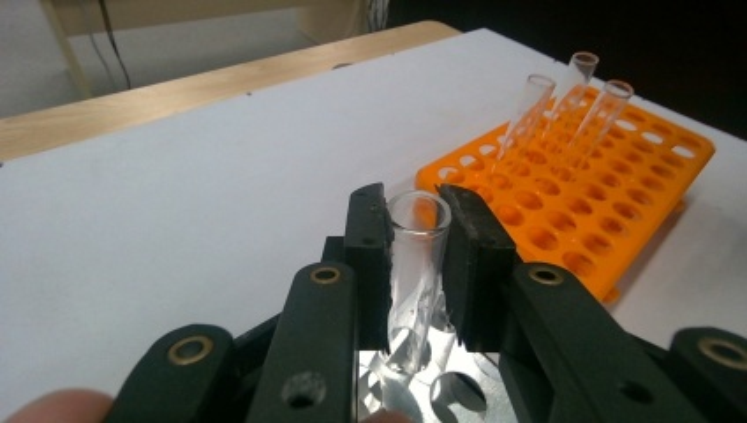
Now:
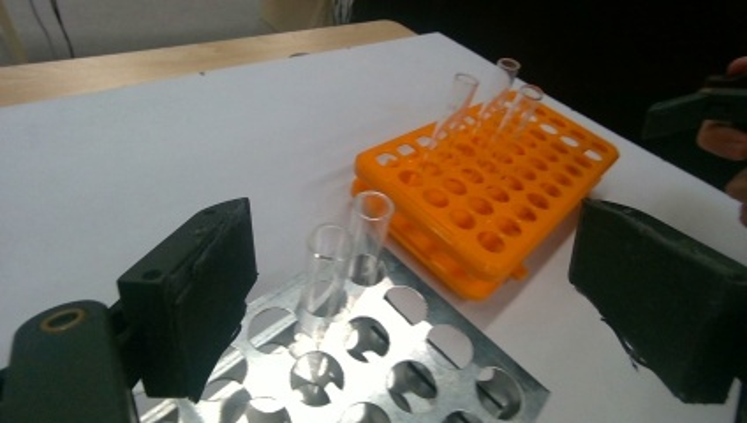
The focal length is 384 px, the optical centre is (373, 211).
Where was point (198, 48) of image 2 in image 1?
[243, 68]
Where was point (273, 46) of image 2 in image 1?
[316, 59]
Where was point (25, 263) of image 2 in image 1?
[91, 303]
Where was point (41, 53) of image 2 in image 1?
[103, 85]
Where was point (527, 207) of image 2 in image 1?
[615, 218]
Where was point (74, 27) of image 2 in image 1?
[130, 57]
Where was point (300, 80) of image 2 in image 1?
[346, 92]
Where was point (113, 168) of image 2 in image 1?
[169, 198]
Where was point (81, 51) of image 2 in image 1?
[137, 81]
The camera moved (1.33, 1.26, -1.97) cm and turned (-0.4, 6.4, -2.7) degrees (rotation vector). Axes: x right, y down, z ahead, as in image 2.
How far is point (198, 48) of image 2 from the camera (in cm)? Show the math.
In image 1: (243, 68)
Lens distortion: small
With the camera's turn undone = (243, 68) rotated by (0.4, -6.4, 2.7) degrees = (200, 51)
Disparity in y = 51 − 48 = 3 px, too small to triangulate
Estimated depth ≈ 46.0 cm
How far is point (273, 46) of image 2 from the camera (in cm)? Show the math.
In image 1: (316, 59)
Lens distortion: small
With the camera's turn undone = (316, 59) rotated by (0.4, -6.4, 2.7) degrees = (279, 49)
Disparity in x = 279 − 273 = 6 px, too small to triangulate
Estimated depth ≈ 50.5 cm
